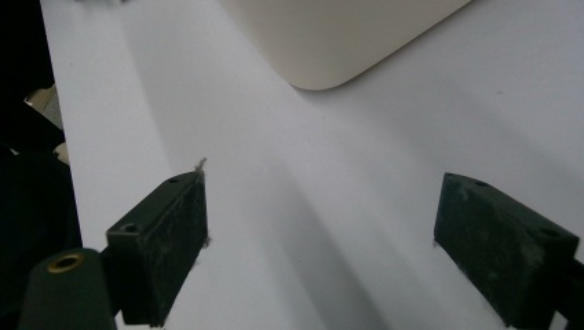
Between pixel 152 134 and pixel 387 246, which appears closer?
pixel 387 246

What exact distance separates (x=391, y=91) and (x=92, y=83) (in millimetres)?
260

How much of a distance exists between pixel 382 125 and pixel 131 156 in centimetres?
17.2

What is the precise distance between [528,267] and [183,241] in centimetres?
8.1

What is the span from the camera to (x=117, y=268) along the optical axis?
0.210 ft

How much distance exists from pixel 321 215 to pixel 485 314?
3.03 inches

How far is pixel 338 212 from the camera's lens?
0.489ft

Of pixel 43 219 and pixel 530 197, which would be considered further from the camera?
pixel 43 219

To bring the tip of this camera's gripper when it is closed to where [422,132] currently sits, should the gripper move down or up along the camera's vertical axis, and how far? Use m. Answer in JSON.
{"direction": "up", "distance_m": 0.023}

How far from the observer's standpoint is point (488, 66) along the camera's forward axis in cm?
15.7

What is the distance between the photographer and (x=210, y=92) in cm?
21.5

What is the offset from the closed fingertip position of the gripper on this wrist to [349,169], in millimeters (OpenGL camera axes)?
(21, 4, -45)

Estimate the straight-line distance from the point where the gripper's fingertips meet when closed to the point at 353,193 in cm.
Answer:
4.5

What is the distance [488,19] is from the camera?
0.17 metres

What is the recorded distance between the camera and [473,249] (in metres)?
0.08

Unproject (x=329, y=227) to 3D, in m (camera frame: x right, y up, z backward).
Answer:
(0.019, -0.031, -0.147)

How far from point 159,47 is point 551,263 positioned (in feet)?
0.95

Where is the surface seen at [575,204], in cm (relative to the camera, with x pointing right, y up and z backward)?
(11.4, -1.6, -12.0)

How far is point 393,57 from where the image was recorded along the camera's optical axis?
0.587 feet

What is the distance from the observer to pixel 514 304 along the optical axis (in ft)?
0.22

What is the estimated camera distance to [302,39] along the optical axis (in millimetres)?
209

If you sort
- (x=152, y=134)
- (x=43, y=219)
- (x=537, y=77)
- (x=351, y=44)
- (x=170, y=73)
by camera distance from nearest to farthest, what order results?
(x=537, y=77)
(x=351, y=44)
(x=152, y=134)
(x=170, y=73)
(x=43, y=219)

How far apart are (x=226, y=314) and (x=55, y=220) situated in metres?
0.26

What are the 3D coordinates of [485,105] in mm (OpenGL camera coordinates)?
(97, 30, -149)

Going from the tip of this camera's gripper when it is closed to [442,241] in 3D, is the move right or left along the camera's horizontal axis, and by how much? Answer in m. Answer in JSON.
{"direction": "right", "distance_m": 0.038}

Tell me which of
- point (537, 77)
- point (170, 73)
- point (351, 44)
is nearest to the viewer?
point (537, 77)

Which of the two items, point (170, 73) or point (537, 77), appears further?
point (170, 73)
